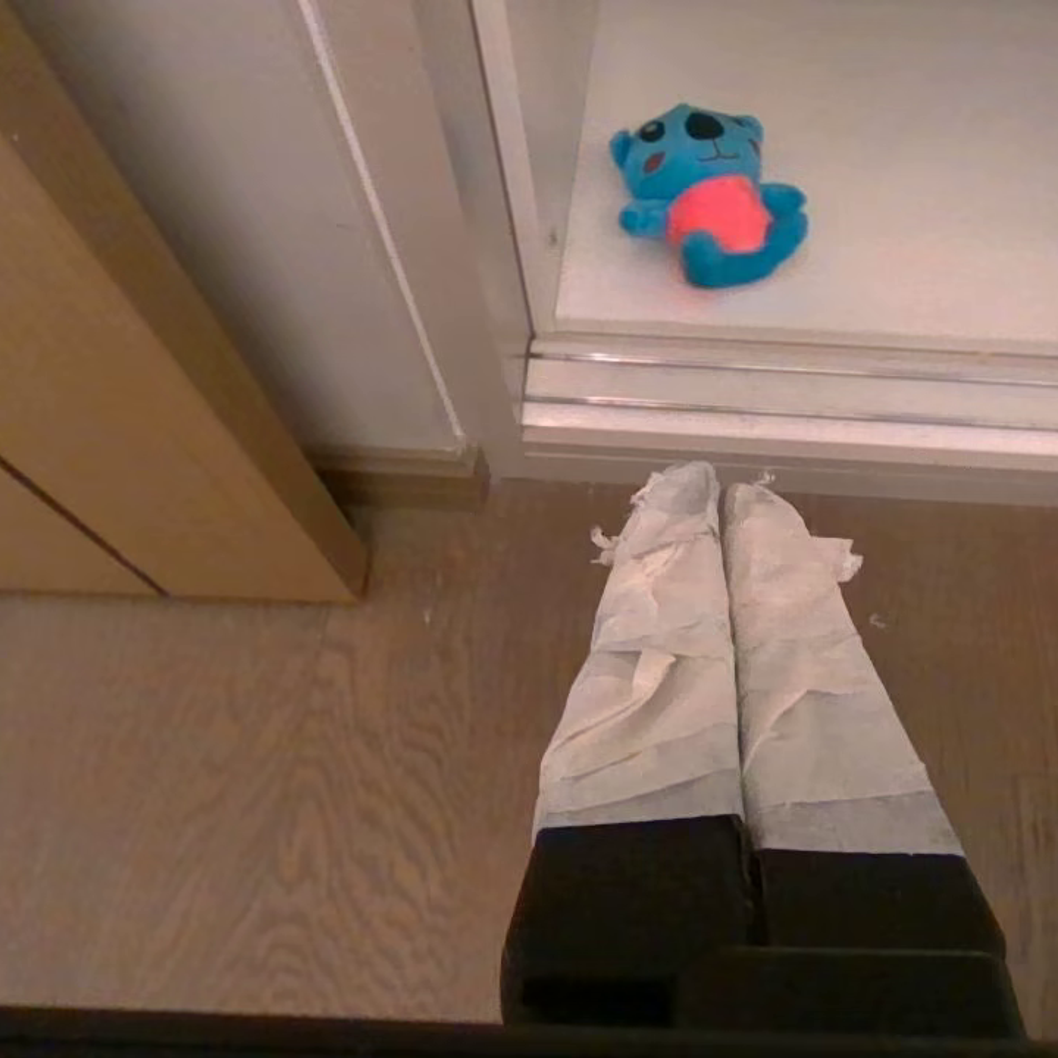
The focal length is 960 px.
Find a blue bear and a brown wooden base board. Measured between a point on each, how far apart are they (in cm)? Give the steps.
Blue bear: at (707, 207), depth ~ 71.4 cm
Brown wooden base board: at (373, 475), depth ~ 74.9 cm
Difference in the image plane ~ 32.4 cm
Depth difference = 74.9 - 71.4 = 3.5 cm
Total distance = sqrt(difference in the image plane**2 + depth difference**2) = sqrt(32.4**2 + 3.5**2) = 32.6 cm
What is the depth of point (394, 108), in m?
0.46
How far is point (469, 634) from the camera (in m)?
0.73
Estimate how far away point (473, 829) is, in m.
0.67
